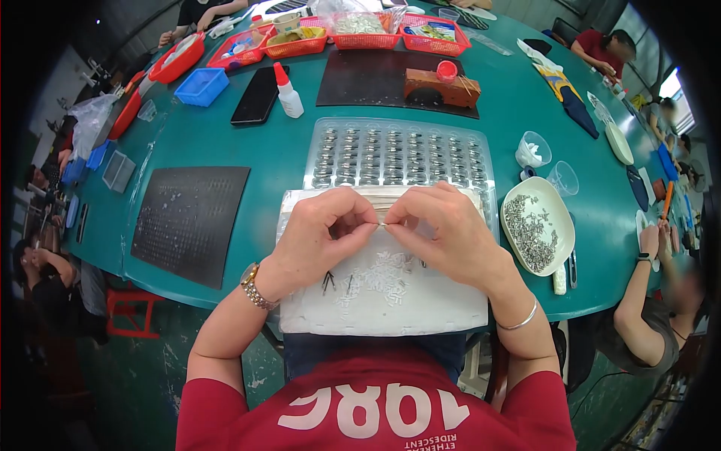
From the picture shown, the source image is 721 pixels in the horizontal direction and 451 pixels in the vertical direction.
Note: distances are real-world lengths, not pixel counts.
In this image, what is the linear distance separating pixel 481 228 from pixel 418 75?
0.293 m

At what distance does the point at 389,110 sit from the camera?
35.0 centimetres

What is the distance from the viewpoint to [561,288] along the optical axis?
0.881ft

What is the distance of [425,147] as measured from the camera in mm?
303

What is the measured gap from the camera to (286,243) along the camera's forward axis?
218mm

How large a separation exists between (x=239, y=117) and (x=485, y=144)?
438 millimetres

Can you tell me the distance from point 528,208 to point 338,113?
1.176 ft

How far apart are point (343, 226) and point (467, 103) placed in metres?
0.335

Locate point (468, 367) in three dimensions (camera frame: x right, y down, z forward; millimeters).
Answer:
(440, 534, 813)

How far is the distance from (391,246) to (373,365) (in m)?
0.193

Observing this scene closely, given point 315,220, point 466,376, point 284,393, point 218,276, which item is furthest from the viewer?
point 466,376

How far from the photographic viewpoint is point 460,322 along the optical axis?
249 millimetres

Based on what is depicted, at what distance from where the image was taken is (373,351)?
1.187 feet

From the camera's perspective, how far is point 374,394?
0.779ft

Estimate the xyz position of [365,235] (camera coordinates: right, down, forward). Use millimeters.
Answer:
(1, -7, 240)

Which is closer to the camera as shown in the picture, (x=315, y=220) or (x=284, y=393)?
(x=315, y=220)

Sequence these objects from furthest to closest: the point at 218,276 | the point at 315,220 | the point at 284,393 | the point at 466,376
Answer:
the point at 466,376
the point at 218,276
the point at 284,393
the point at 315,220

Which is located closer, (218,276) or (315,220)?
(315,220)

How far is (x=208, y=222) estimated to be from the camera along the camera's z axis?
313 millimetres

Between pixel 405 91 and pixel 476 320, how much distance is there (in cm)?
38.2

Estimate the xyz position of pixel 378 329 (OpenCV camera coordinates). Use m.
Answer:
(0.016, 0.099, 0.252)

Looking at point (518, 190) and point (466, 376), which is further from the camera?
point (466, 376)

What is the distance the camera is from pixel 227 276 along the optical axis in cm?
30.0
